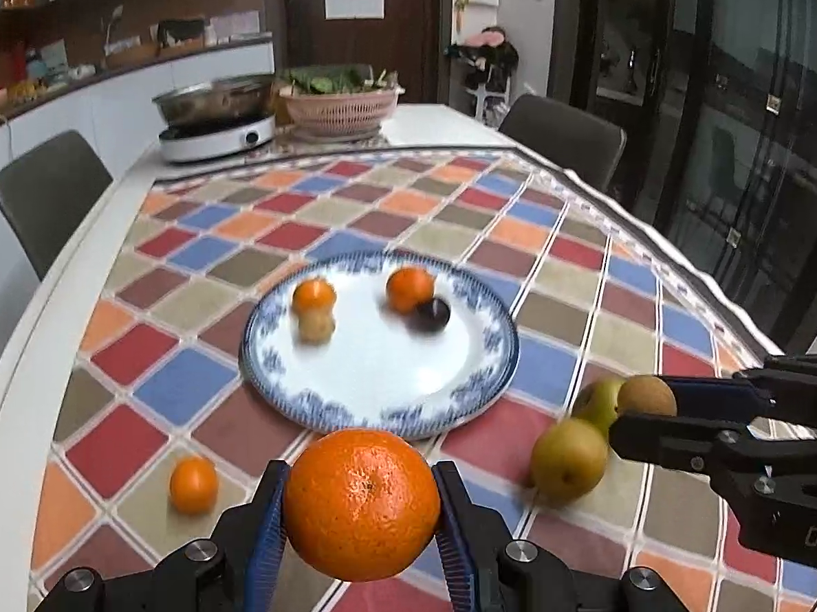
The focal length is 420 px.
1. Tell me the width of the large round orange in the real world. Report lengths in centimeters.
3.8 cm
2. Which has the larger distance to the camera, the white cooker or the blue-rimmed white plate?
The white cooker
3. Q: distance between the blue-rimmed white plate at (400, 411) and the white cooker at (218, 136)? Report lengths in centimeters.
67.4 cm
